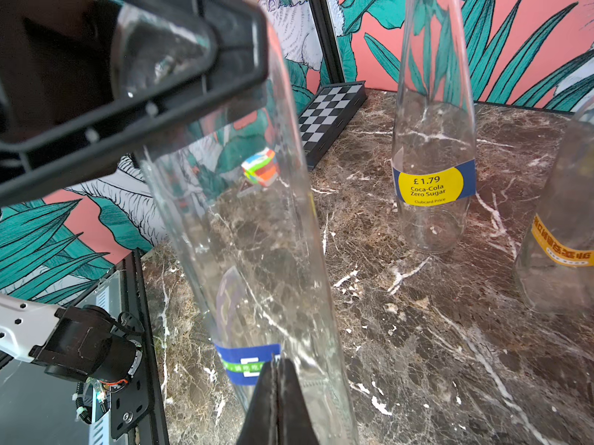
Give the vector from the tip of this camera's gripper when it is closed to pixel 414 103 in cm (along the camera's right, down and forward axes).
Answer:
(10.8, -14.8, 13.3)

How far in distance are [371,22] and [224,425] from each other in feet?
2.476

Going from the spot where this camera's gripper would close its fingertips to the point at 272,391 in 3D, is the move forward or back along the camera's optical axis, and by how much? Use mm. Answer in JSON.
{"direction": "back", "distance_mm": 21}

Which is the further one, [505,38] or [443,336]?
[505,38]

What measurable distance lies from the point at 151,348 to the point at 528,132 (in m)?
0.687

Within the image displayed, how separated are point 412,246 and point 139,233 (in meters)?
0.634

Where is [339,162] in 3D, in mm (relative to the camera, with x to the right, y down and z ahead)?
(85, -116, 533)

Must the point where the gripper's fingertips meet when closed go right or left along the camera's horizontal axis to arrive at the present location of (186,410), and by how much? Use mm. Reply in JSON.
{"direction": "left", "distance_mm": 147}

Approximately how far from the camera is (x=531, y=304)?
0.274 metres

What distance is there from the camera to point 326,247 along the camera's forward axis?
0.413 meters

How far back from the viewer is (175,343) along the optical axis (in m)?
0.403

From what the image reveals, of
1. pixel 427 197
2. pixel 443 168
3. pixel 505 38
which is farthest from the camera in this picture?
pixel 505 38

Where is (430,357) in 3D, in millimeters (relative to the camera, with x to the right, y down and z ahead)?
(140, 135, 278)

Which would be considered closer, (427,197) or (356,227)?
(427,197)

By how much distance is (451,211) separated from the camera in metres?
0.283

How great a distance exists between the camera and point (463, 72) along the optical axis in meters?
0.206

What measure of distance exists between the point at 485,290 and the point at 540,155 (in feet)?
0.704

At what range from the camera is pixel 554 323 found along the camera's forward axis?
0.263 metres

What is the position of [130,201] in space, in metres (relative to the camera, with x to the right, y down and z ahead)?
(-0.412, -0.049, 0.581)

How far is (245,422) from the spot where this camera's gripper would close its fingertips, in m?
0.032

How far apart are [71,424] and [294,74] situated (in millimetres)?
847

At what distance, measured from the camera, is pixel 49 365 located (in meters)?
0.286

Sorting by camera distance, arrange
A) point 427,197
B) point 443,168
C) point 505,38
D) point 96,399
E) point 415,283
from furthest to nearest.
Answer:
point 505,38 → point 96,399 → point 415,283 → point 427,197 → point 443,168

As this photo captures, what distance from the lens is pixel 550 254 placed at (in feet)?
0.714

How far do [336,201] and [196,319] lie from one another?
0.320 meters

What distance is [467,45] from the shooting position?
473 mm

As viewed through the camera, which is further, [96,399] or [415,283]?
[96,399]
